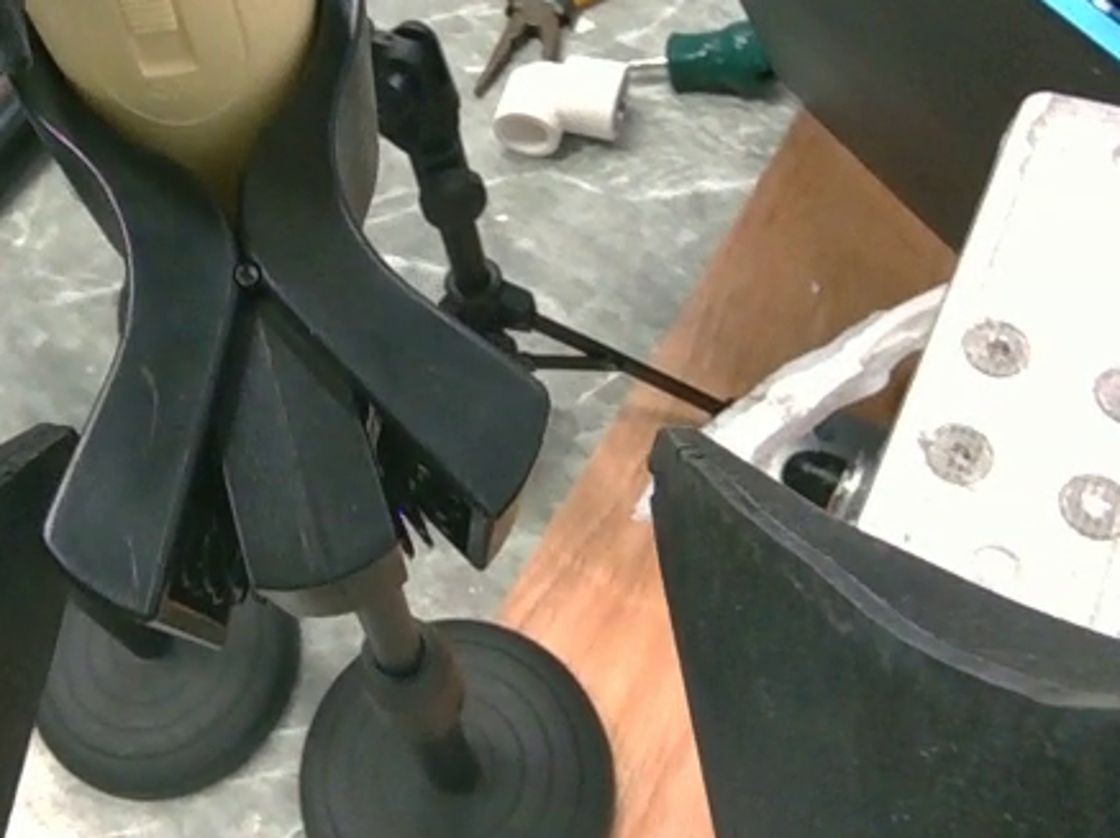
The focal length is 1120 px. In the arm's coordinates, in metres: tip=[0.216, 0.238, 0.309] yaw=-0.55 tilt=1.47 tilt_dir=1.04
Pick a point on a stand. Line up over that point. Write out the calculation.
Stand: pixel (442, 764)
Going straight down, the gripper lands at: (361, 452)
Gap right in the image ~ -0.016 m (measured parallel to the ground, though from here the point appears right of the landing spot)
Gap up in the image ~ 0.015 m (measured parallel to the ground, though from here the point appears below the landing spot)
Image right, in the arm's axes = (cos(yaw), sin(yaw)) = (cos(-0.55), sin(-0.55)) = (0.853, -0.523)
Image up, in the arm's axes = (-sin(yaw), cos(yaw)) = (0.523, 0.853)
Move = gap right * image right + gap up * image up = -0.016 * (0.853, -0.523) + 0.015 * (0.523, 0.853) = (-0.006, 0.021) m
Goal = tip + move = (0.216, 0.238) + (-0.006, 0.021) = (0.210, 0.259) m
Length of the move = sqrt((-0.006)**2 + 0.021**2) = 0.022 m
Already lined up (within 0.02 m)? 0.022 >= 0.02, so no
